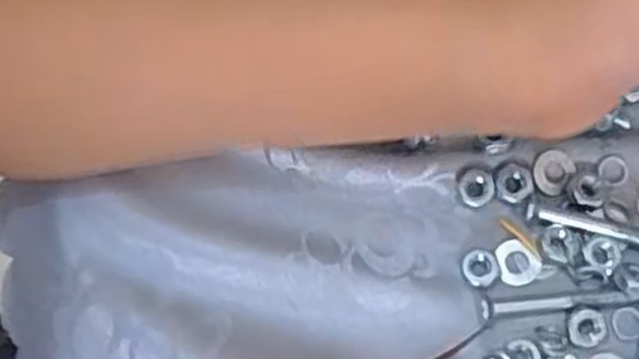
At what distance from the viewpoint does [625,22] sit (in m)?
0.199

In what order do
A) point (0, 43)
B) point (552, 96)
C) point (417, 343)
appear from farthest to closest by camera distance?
point (417, 343) → point (0, 43) → point (552, 96)

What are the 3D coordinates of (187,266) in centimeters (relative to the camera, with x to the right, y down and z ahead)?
(-4.7, 3.1, 30.0)

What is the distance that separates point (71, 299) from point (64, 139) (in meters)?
0.060

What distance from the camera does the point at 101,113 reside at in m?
0.276

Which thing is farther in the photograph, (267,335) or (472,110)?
(267,335)

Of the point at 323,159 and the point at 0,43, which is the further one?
the point at 323,159

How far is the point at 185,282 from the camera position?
298 mm

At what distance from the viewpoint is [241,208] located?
1.013 ft

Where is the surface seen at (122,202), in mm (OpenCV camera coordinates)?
(-73, 8, 313)

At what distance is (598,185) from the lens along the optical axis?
0.984 ft

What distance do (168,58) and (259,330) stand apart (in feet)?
0.318

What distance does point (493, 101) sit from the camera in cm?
23.1

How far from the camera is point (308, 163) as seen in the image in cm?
31.0

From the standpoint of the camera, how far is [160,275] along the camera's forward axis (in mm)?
299

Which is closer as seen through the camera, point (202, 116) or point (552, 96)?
point (552, 96)

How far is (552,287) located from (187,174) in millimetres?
139

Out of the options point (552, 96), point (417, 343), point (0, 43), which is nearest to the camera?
point (552, 96)

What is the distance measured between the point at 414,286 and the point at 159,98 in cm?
10.9

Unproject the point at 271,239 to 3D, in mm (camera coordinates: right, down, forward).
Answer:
(-17, 22, 303)

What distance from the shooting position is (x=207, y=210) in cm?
30.9

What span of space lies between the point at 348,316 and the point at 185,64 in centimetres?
10.2

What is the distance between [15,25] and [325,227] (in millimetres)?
124
